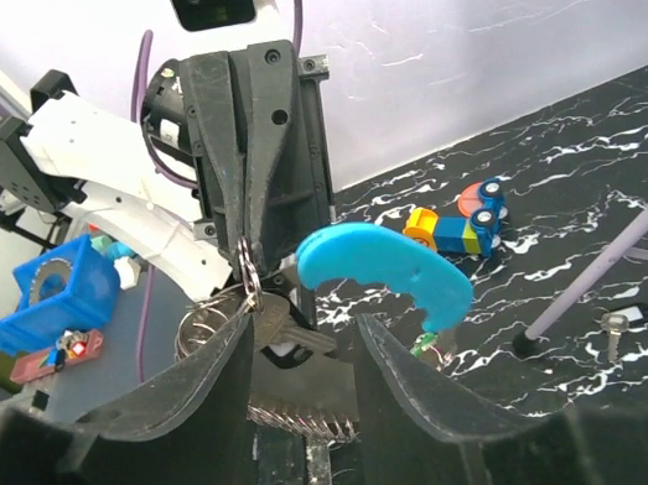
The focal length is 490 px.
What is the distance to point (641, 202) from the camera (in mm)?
587

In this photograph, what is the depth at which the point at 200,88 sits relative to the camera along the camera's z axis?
0.233 m

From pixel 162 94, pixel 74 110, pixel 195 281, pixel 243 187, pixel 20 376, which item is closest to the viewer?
pixel 243 187

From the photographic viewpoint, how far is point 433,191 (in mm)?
748

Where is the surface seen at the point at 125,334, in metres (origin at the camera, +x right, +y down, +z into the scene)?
(-0.358, 0.167, 0.859)

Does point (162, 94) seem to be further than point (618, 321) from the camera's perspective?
No

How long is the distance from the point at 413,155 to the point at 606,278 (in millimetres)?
385

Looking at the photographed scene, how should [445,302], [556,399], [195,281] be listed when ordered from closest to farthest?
[445,302] < [556,399] < [195,281]

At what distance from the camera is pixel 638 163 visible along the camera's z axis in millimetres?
621

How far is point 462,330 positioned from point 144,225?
0.388 metres

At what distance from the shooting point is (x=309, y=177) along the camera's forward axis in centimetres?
24.9

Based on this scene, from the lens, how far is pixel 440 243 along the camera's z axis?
2.102 ft

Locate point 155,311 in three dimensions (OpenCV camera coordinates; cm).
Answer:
(-30.5, 12.4, 86.4)

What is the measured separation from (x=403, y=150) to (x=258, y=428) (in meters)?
0.514

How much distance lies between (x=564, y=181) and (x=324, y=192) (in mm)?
512

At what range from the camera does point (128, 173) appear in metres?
0.423

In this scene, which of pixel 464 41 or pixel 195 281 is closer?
pixel 195 281

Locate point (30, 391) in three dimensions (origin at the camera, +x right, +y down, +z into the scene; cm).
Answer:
(-53.4, 27.1, 85.0)

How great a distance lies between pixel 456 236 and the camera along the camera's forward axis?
0.617m

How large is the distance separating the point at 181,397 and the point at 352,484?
0.508 metres

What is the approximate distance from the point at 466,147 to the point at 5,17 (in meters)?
0.696

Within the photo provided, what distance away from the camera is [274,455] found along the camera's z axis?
1.920 ft

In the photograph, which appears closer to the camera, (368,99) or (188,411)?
(188,411)
